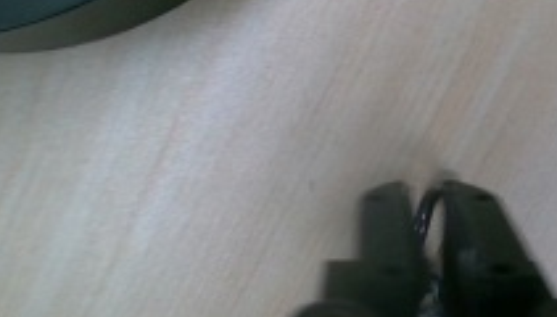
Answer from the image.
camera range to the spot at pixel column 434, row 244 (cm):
10.4
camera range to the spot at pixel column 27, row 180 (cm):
12.7
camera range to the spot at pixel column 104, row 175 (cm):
12.6
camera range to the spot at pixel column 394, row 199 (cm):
10.7
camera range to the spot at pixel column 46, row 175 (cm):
12.7
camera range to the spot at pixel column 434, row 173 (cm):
12.0
